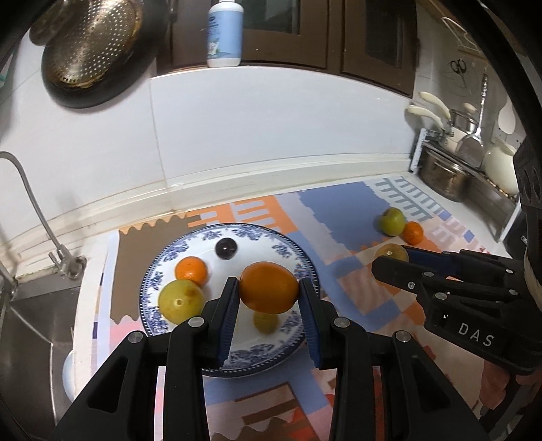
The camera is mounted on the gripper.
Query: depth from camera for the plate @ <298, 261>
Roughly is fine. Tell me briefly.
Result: Depth: 26 centimeters.
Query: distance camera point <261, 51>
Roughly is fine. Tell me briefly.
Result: Estimated at 30 centimeters.
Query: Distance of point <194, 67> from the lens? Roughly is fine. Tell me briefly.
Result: It's about 27 centimeters away.
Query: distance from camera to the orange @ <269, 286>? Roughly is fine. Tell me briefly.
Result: That's 11 centimeters.
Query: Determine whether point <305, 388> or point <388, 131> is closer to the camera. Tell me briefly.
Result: Point <305, 388> is closer.
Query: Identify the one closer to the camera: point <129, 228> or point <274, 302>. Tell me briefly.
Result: Point <274, 302> is closer to the camera.
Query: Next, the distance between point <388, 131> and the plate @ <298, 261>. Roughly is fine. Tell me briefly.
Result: Best guess: 47 centimeters.
